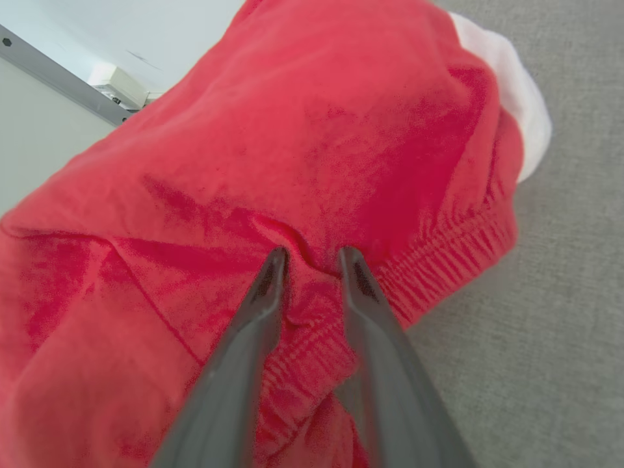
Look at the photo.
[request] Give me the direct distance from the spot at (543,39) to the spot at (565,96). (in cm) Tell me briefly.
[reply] Roughly 3.3 centimetres in a straight line.
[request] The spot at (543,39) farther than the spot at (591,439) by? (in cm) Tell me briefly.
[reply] 5.0 centimetres behind.
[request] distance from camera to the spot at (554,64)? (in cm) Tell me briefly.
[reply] About 13.2 centimetres.
